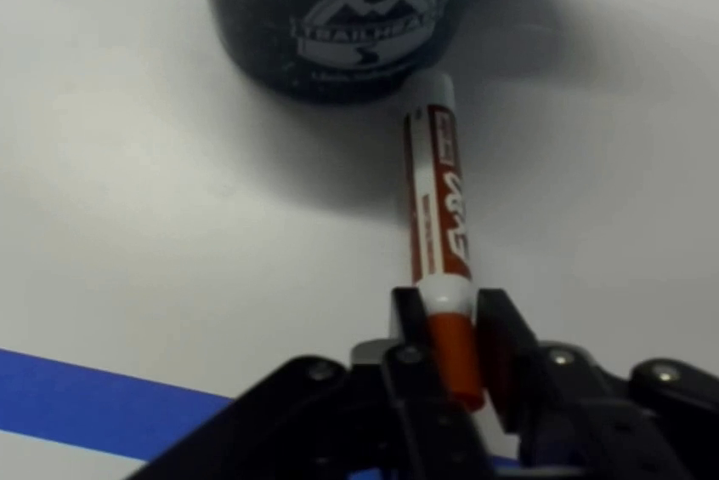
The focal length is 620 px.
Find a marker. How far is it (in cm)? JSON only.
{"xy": [433, 172], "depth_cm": 19.2}
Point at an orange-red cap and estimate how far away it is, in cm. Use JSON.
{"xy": [452, 328], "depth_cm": 16.5}
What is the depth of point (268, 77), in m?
0.21
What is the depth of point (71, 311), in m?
0.20
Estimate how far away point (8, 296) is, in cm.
20.3
